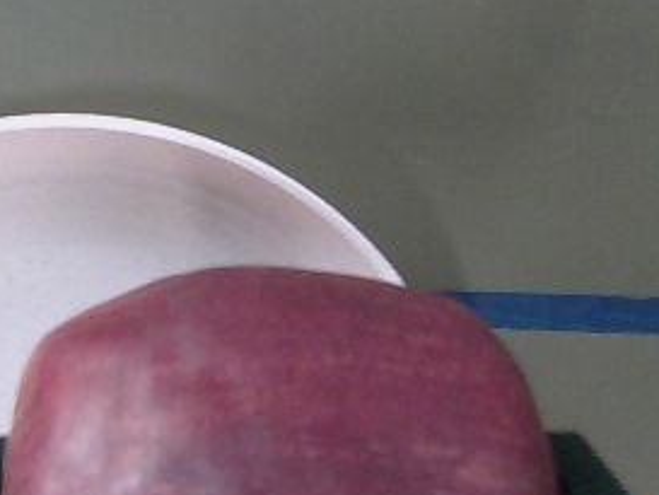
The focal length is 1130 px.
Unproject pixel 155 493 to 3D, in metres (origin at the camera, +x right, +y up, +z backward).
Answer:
(-0.019, -0.027, -0.122)

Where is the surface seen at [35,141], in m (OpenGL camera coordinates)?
(-0.067, 0.024, -0.251)

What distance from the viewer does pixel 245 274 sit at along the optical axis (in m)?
0.150

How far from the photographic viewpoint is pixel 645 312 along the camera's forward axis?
1.005 ft

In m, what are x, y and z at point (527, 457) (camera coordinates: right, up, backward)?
(0.023, -0.024, -0.136)

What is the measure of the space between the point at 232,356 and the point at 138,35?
0.524 feet

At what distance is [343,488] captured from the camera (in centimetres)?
12.4

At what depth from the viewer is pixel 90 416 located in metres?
0.129

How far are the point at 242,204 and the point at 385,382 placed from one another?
0.139 m

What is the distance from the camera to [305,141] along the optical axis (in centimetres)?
28.5

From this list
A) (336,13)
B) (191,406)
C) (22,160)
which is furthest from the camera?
(336,13)

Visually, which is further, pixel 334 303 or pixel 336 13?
pixel 336 13

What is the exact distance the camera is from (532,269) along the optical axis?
30.0cm

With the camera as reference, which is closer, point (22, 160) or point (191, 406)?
point (191, 406)

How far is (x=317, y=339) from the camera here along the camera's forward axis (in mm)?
137

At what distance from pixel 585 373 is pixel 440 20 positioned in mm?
100

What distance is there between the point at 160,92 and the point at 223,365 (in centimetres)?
15.8

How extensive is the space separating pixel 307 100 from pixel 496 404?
0.157 m

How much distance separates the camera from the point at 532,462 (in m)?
0.136

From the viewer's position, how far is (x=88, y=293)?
10.96 inches

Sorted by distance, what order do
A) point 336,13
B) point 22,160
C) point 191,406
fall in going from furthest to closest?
point 336,13, point 22,160, point 191,406

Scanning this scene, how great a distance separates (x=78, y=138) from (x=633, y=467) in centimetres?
17.2
